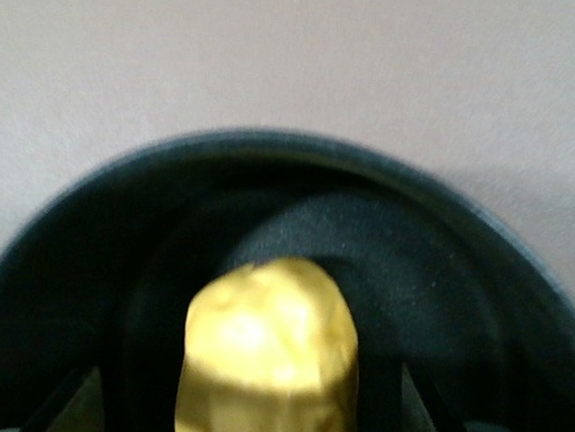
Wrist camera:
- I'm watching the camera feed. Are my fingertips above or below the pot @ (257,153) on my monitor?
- In the 2D image, the fingertips are below the pot @ (257,153).
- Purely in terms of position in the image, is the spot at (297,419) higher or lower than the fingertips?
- In the image, the spot at (297,419) appears lower than the fingertips.
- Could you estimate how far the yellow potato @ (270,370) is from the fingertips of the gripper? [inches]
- Distance is 0.5 in.
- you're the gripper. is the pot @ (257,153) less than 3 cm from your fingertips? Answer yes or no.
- No.
